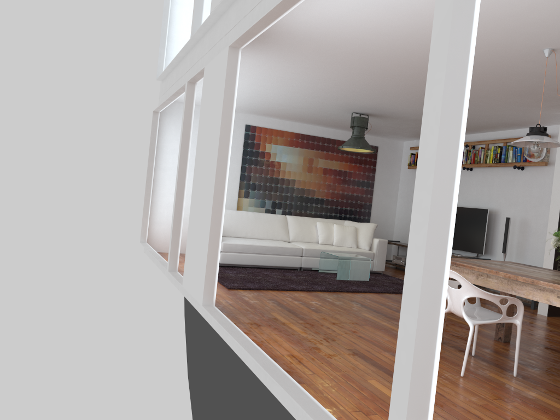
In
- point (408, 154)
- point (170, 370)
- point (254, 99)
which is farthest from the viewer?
point (408, 154)

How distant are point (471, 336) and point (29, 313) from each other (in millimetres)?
6608

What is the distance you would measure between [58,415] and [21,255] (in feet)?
8.29

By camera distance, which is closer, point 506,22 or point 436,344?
point 436,344

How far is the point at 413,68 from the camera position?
4.76 m

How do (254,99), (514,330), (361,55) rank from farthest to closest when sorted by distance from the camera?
(254,99) > (514,330) > (361,55)

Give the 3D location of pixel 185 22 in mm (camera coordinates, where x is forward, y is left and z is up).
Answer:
(7974, 1551, 3080)

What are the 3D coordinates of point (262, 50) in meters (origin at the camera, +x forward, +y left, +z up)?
(4.69, 0.17, 1.55)

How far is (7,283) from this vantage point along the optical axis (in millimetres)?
7332

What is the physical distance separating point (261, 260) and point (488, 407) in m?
4.62

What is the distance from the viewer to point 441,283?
1.55 meters

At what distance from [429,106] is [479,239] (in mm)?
6552

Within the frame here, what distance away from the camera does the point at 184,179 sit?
5.35m

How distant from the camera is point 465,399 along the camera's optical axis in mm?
2944

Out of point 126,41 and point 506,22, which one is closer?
point 506,22

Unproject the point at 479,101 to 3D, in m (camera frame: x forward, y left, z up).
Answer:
(5.82, -2.39, 1.30)

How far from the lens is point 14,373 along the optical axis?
6789 millimetres

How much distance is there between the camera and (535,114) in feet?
20.2

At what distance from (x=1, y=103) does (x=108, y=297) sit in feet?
11.7

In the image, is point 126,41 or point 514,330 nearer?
point 514,330

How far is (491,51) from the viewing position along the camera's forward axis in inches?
160

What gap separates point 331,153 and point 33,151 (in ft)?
17.0

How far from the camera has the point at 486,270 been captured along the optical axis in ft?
11.9
